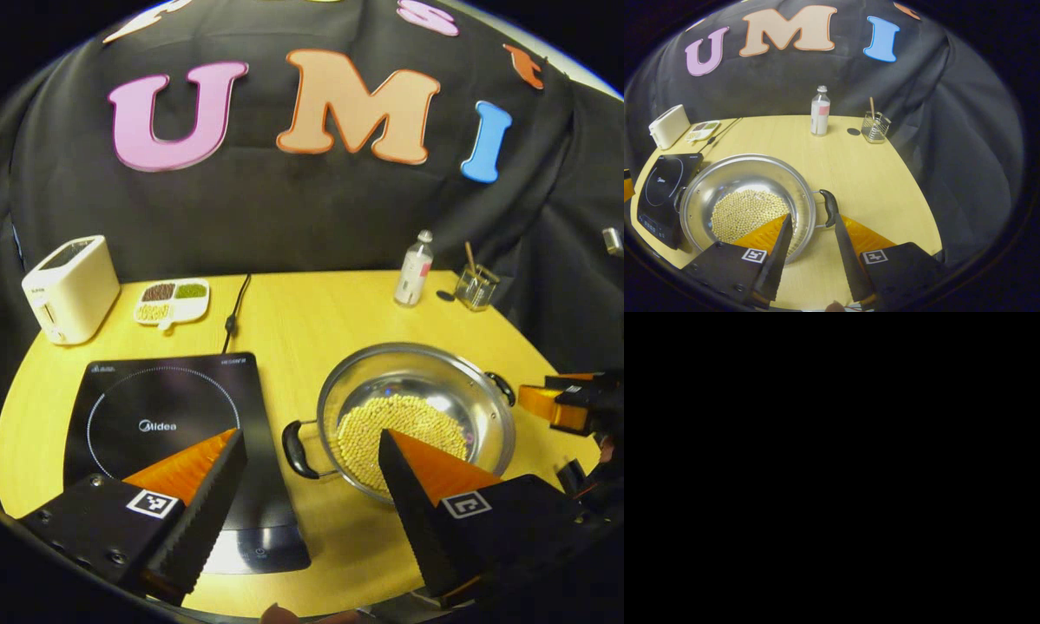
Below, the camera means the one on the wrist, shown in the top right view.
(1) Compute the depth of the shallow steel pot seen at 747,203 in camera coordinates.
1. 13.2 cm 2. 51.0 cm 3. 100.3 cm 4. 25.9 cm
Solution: 4
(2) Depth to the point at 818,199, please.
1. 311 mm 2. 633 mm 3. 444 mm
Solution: 1
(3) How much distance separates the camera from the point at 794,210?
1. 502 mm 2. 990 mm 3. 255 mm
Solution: 3
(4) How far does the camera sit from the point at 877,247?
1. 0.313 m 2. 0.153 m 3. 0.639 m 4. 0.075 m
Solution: 4
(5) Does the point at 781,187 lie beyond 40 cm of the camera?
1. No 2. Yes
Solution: 1
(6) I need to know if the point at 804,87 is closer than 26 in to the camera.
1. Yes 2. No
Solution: 1
